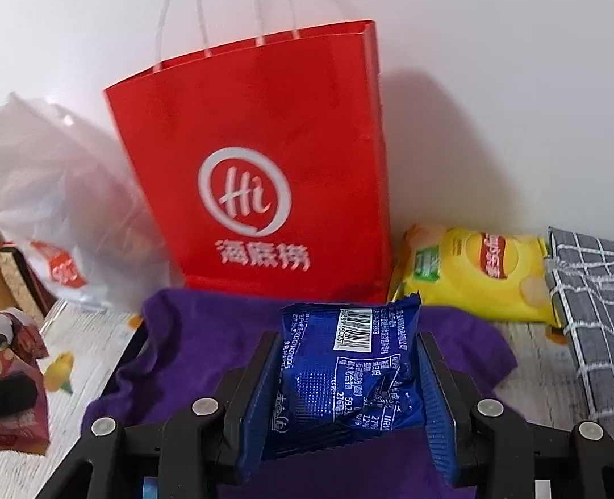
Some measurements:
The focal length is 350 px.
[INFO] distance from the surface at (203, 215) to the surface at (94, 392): 9.8 inches.
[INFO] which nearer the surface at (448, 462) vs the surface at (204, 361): The surface at (448, 462).
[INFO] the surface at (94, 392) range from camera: 12.9 inches.
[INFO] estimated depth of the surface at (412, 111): 13.0 inches.
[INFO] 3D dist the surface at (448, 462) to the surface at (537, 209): 15.5 inches.
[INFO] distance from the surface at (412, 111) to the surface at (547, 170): 6.9 inches.
